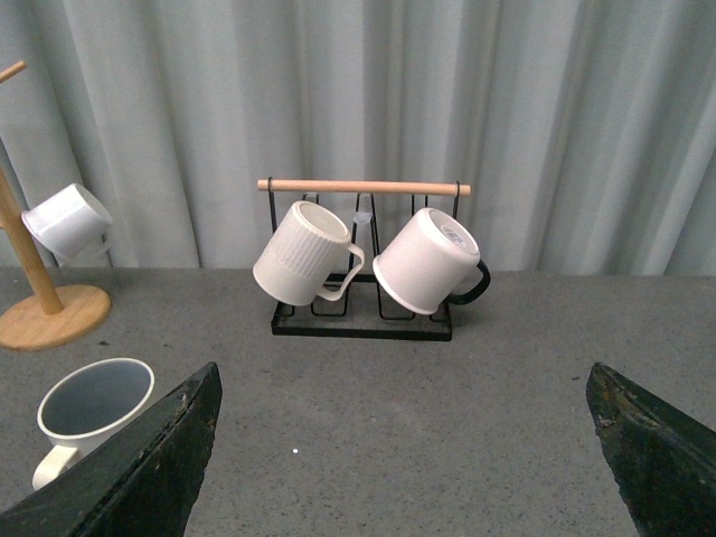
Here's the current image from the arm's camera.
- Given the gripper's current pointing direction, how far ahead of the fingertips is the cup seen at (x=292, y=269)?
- That'd be 34.9 cm.
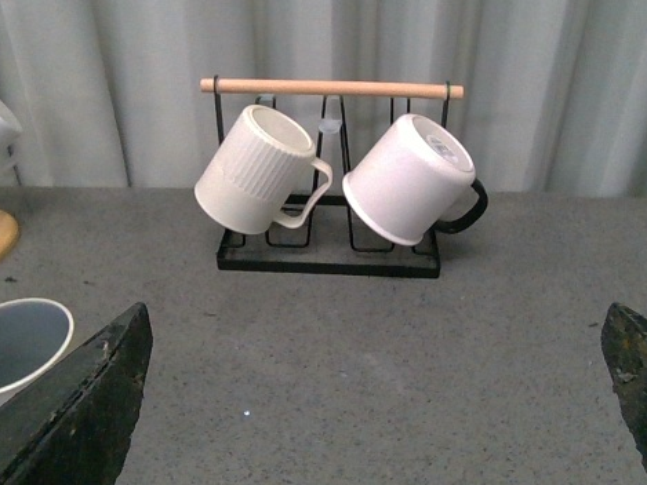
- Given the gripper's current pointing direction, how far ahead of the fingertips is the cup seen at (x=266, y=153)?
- That'd be 35.0 cm.
